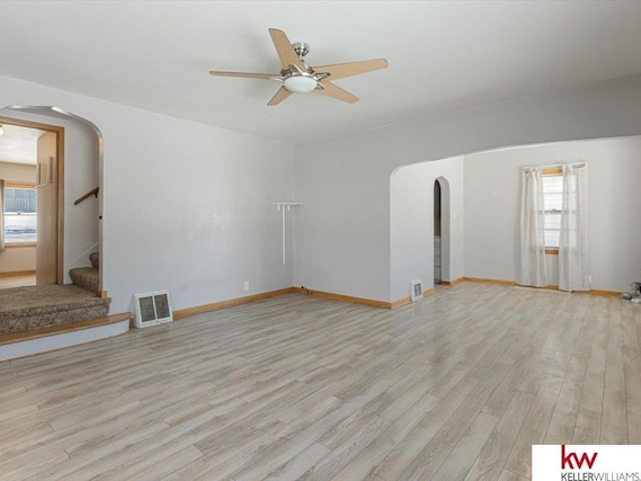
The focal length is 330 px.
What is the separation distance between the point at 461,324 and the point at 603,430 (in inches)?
87.4

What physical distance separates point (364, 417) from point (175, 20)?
3.05 m

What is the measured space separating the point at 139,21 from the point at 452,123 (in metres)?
3.62

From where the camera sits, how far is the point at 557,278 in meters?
6.59

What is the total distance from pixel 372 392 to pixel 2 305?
3.90 m

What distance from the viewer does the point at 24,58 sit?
2.84m

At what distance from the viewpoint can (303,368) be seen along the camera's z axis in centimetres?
294

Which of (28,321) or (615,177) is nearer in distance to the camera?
(28,321)

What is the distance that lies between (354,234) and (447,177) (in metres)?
2.90

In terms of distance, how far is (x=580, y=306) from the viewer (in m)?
5.28

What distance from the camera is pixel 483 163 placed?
742 centimetres

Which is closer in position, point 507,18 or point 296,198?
point 507,18

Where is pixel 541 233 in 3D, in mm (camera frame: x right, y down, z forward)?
(4314, -133, 6639)

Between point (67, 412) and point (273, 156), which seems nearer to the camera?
point (67, 412)

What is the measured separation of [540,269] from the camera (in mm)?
6638

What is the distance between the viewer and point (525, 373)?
2.91 m

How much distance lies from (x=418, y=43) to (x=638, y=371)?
133 inches

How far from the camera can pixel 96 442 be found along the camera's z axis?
1904 mm

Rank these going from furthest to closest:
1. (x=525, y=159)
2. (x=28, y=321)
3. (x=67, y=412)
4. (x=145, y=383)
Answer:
(x=525, y=159), (x=28, y=321), (x=145, y=383), (x=67, y=412)

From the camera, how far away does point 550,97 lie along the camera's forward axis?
3.68 m

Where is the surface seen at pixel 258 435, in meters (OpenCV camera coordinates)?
(-0.38, 1.19, 2.01)

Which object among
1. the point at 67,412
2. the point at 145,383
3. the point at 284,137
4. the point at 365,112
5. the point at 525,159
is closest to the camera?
the point at 67,412

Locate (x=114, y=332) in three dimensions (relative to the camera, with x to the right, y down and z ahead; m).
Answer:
(-2.40, 1.07, 3.78)
